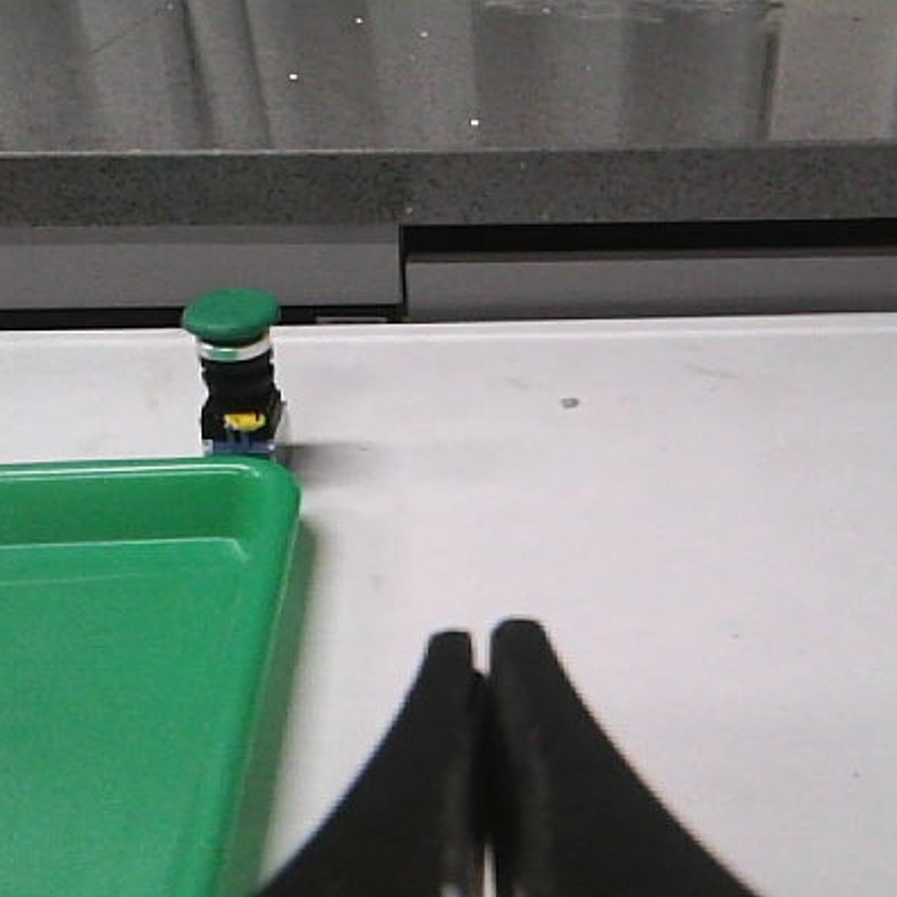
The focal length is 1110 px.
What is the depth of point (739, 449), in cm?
48.4
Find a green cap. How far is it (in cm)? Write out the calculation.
Location: (225, 318)
Edge pixels: (184, 317), (279, 317)
Apparent span = 279 − 184 = 95 px
Physical span ≈ 3.6 cm
Distance = focal length × physical span ÷ apparent span = 1110 × 3.6 ÷ 95 = 42.1 cm
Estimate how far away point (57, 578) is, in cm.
40.8
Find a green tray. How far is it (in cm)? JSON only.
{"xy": [14, 658], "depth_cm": 37.2}
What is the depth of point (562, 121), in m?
0.598
